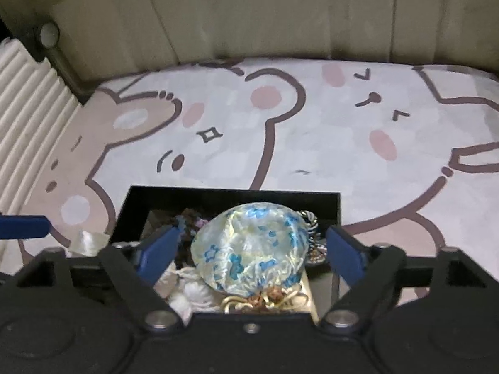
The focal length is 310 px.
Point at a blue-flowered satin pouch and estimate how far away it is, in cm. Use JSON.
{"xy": [253, 247], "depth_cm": 21.6}
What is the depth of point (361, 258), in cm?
9.4
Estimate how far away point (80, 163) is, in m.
0.424
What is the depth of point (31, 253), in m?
0.338
